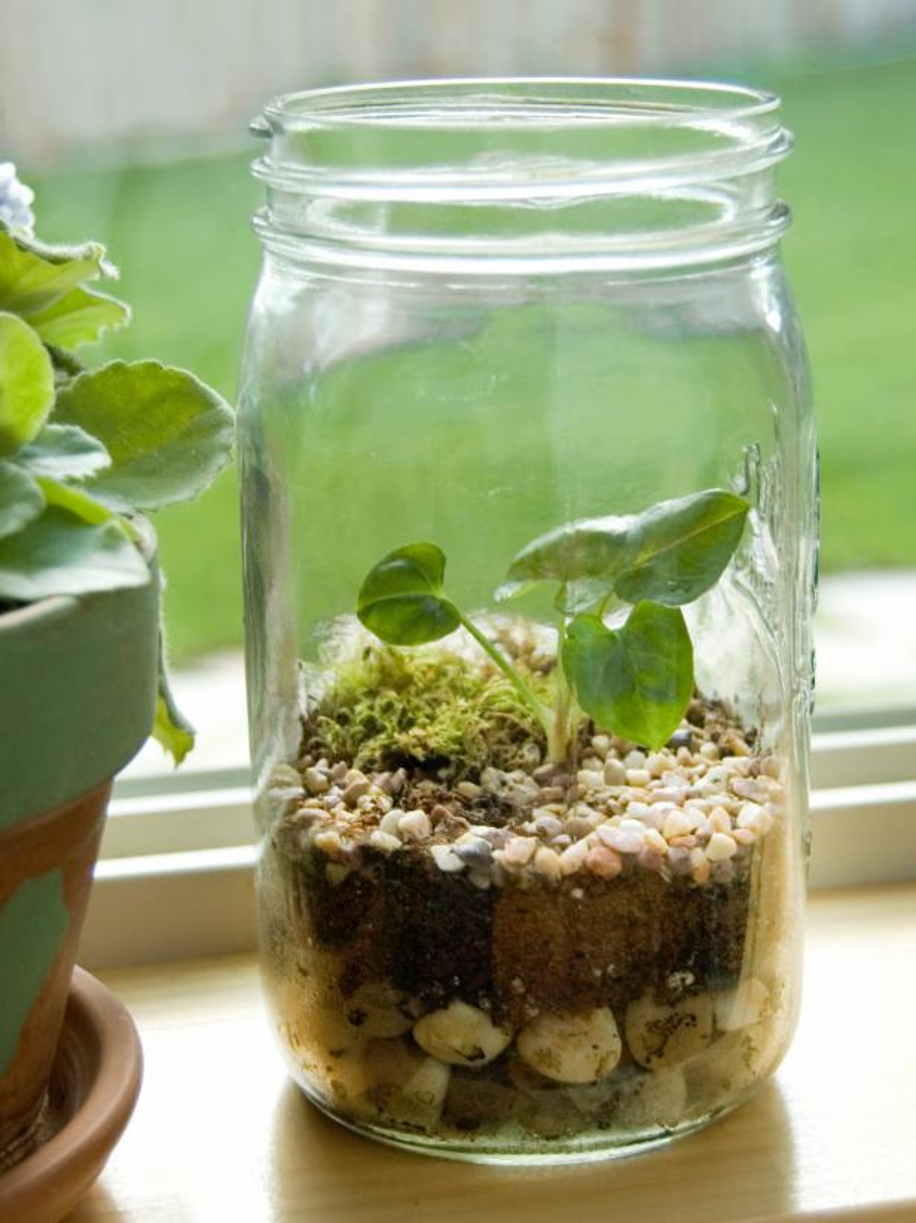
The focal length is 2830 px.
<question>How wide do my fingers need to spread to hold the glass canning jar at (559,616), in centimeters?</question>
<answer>9.3 centimeters</answer>
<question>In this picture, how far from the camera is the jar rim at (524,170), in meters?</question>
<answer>0.443 meters</answer>
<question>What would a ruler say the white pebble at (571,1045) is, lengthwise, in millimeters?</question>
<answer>17 millimeters</answer>
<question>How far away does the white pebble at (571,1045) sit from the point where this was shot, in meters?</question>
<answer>0.454 meters</answer>
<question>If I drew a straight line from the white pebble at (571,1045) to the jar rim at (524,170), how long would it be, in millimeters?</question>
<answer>139 millimeters</answer>
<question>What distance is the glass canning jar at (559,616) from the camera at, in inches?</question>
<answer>18.6 inches</answer>
